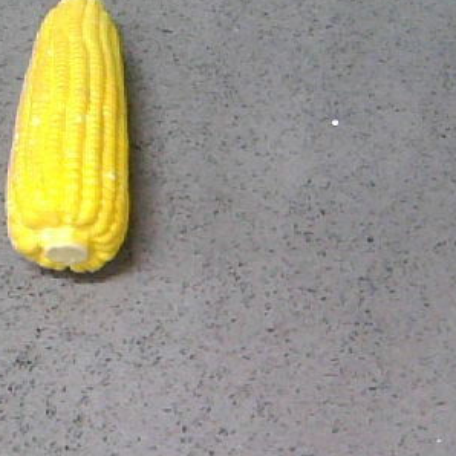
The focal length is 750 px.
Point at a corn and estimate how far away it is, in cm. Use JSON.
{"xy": [69, 153], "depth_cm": 31.4}
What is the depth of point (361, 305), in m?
0.336
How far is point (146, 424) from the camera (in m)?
0.297
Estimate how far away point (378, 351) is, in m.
0.323
